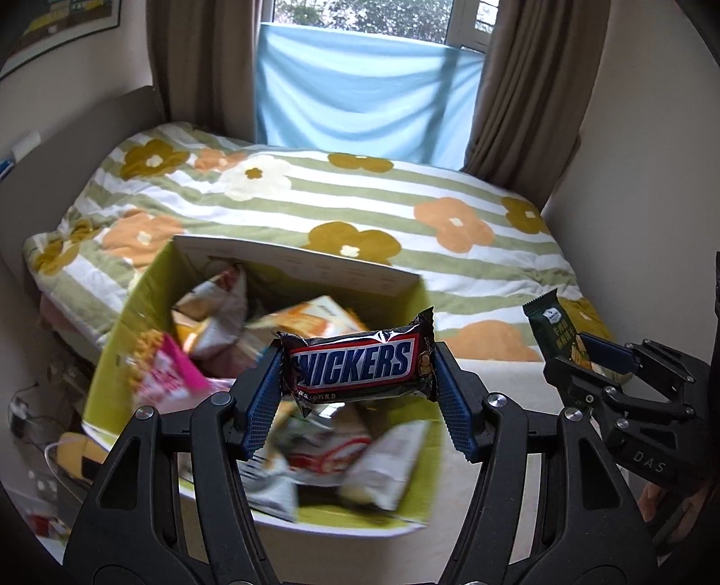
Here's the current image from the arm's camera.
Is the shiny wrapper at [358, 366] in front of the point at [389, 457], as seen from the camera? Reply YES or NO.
YES
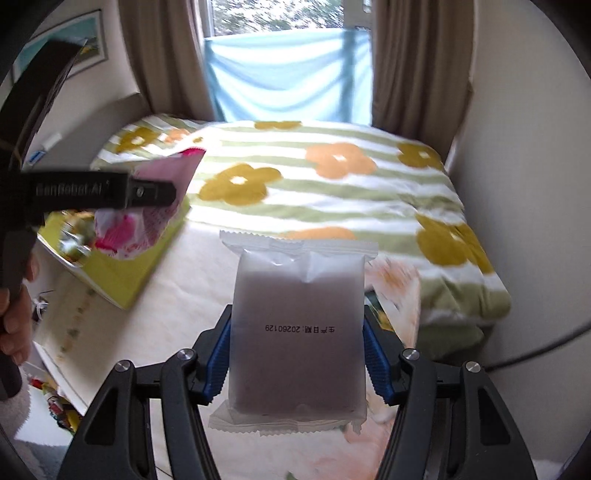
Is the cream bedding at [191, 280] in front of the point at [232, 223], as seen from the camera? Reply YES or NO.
YES
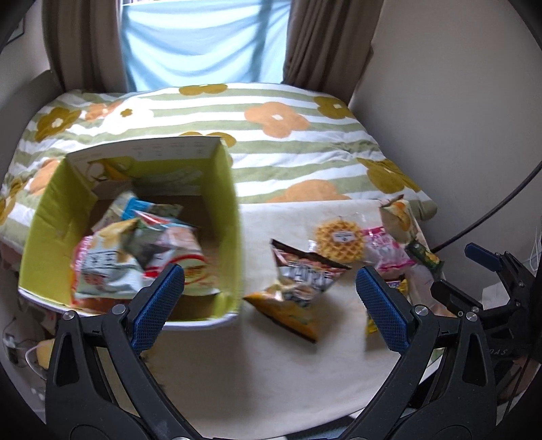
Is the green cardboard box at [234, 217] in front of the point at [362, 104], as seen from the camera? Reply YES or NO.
YES
